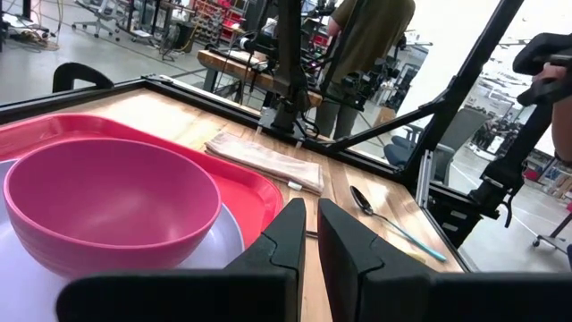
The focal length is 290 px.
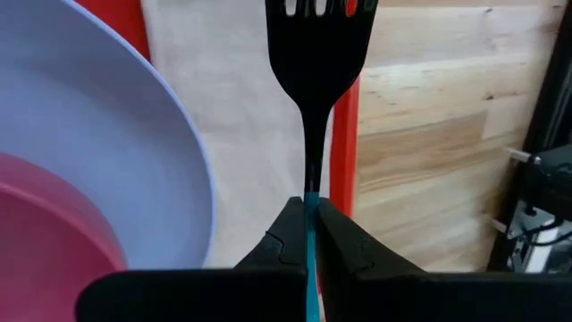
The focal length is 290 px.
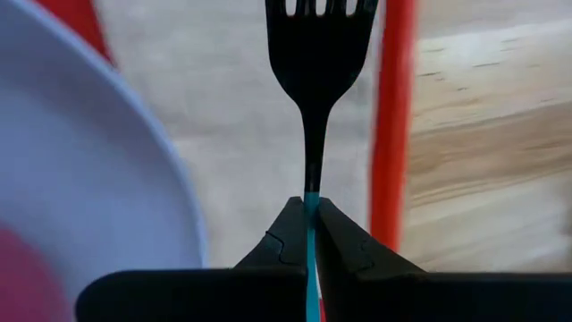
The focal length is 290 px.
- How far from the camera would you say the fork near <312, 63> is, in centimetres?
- approx. 9 centimeters
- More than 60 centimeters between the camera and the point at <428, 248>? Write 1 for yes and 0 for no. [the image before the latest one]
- 0
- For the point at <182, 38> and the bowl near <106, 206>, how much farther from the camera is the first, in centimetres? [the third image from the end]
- approx. 466 centimeters
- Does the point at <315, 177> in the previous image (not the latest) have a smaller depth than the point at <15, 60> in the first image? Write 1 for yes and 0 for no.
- 1
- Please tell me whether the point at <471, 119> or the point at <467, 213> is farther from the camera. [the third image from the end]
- the point at <471, 119>
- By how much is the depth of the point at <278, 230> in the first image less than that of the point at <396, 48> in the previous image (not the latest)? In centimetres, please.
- 16 centimeters
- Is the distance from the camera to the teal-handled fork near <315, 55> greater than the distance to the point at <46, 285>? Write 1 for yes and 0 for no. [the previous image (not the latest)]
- 0
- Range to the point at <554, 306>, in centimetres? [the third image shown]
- approx. 3 centimeters
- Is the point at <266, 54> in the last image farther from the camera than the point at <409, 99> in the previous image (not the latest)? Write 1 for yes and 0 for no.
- 0
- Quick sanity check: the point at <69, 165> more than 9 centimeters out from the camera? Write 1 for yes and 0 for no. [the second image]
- 1
